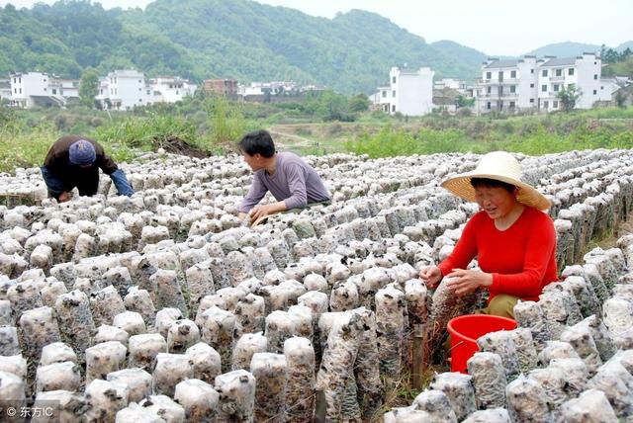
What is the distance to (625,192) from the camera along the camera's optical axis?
758 centimetres

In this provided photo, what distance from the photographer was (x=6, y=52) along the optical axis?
54.2 meters

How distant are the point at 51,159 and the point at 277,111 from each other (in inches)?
1700

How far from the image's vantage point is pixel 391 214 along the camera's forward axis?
16.3ft

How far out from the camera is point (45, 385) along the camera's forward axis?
218cm

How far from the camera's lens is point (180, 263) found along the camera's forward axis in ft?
12.1

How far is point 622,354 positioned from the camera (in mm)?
2279

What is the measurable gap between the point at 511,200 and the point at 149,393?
79.9 inches

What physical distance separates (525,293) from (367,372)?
0.94m

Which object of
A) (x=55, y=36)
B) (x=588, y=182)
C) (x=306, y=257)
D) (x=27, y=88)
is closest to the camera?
(x=306, y=257)

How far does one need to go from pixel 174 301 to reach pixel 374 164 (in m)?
6.46

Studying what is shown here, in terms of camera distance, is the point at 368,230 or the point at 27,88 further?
the point at 27,88

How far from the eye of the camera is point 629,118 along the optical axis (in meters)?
34.1

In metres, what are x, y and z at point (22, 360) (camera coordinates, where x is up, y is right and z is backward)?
(-0.53, -1.05, -2.26)

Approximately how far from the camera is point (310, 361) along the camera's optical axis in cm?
254

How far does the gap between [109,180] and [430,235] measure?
4332 mm

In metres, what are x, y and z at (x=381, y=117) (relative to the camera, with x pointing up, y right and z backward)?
(7.00, 4.80, -47.19)

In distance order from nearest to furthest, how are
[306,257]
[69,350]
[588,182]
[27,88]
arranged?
1. [69,350]
2. [306,257]
3. [588,182]
4. [27,88]

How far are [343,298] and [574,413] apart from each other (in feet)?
4.54

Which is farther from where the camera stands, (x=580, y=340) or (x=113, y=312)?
(x=113, y=312)

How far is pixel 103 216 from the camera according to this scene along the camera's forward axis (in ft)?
16.1

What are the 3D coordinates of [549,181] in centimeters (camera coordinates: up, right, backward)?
(34, 265, -723)

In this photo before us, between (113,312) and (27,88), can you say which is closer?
(113,312)
